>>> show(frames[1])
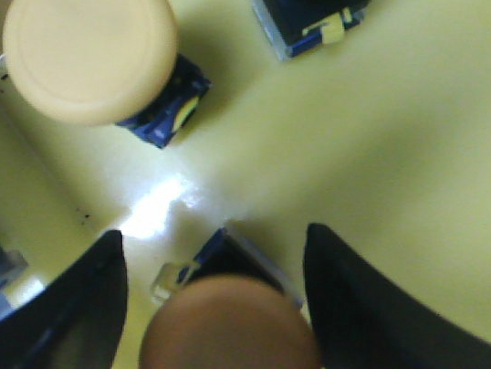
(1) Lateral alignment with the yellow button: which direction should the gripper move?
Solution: left
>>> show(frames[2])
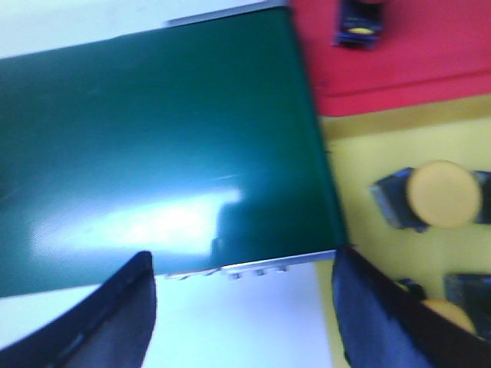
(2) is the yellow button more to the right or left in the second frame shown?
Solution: right
